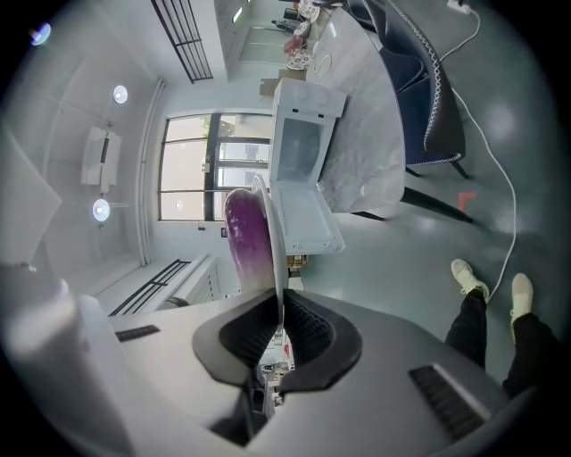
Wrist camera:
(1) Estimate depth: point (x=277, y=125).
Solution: Somewhere near 43.5 cm.
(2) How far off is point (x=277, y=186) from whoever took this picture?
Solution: It's roughly 60.3 cm from the lens.
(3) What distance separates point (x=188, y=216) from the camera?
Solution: 360.9 cm.
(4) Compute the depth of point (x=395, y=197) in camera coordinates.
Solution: It's about 26.1 cm away.
